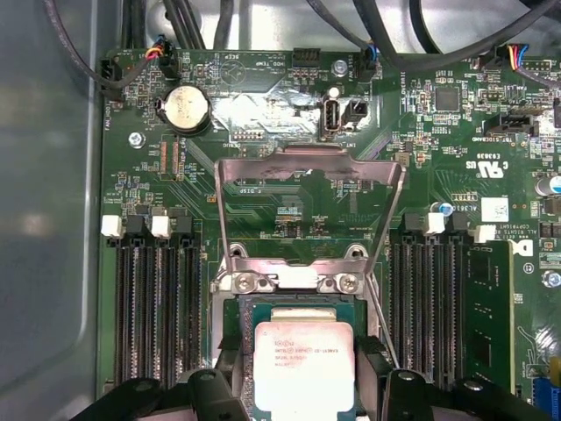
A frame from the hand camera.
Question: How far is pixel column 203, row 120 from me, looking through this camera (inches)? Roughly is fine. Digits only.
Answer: 6

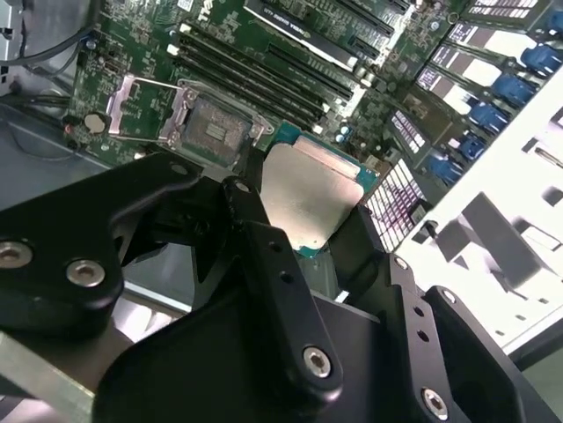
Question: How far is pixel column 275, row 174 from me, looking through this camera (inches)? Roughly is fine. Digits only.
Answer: 5

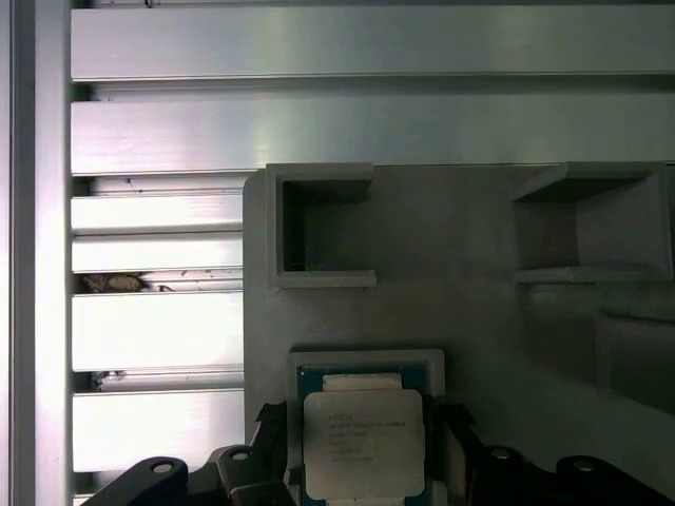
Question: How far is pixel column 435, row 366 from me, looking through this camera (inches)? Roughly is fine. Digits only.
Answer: 6

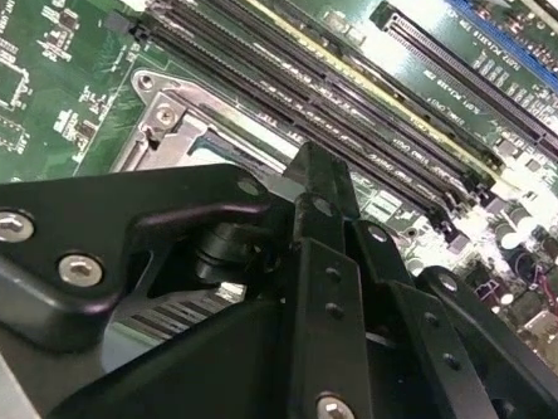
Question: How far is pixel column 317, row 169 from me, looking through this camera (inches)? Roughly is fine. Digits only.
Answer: 6

